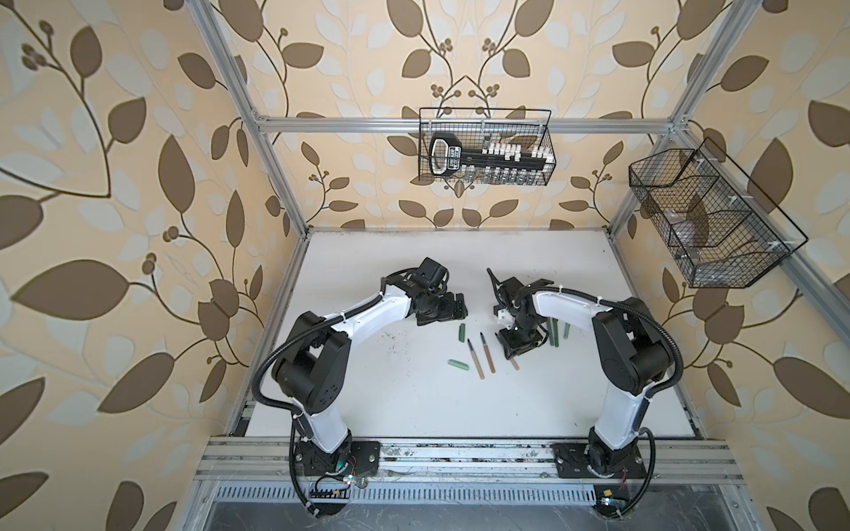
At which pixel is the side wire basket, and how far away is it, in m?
(721, 232), 0.745 m
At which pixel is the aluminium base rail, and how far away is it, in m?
(229, 462), 0.765 m
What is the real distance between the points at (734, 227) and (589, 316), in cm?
45.3
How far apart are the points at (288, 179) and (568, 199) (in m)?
0.985
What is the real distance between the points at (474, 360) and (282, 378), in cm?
54.5
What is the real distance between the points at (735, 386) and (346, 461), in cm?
90.8
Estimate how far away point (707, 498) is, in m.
0.701
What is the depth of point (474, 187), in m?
1.132
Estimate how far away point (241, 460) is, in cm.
77.0
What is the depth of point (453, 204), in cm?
119.2
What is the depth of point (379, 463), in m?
0.755
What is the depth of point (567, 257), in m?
1.157
